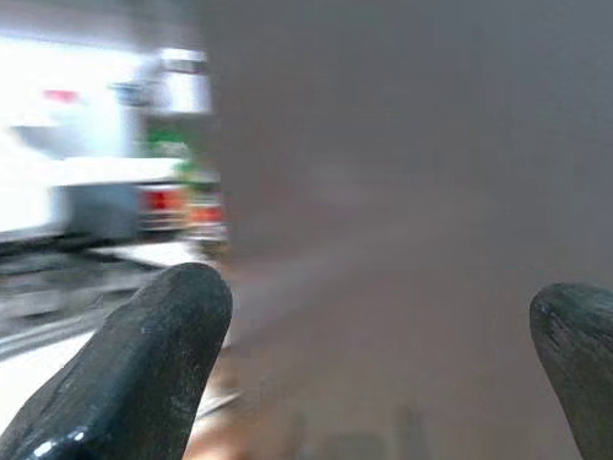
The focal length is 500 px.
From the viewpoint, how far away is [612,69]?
8.16 inches

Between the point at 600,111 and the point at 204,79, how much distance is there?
0.274 m

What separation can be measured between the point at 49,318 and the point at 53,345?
3.8 cm

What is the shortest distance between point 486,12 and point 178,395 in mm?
231

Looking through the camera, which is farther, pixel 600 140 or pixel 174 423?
pixel 600 140

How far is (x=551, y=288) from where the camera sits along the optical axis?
0.299 feet

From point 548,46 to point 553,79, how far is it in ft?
0.049

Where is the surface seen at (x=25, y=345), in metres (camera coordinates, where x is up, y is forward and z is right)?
(-0.098, 0.433, -0.237)

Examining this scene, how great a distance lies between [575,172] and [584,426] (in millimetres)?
184

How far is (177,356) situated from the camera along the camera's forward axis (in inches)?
2.92

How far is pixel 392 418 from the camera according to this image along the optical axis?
1.143 ft

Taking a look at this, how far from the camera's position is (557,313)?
3.37 inches

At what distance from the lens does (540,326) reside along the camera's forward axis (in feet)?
0.302

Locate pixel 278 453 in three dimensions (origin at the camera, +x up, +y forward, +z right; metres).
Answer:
(-0.202, 0.446, -0.025)

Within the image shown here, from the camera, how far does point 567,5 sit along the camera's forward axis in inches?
8.38

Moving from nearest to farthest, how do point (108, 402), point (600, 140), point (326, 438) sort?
point (108, 402), point (600, 140), point (326, 438)

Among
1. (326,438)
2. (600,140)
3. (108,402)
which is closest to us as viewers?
(108,402)

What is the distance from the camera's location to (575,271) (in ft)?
0.768

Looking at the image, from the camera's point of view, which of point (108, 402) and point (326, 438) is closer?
point (108, 402)

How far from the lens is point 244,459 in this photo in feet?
1.590

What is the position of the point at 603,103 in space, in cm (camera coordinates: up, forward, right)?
(5.6, 21.2, 13.1)
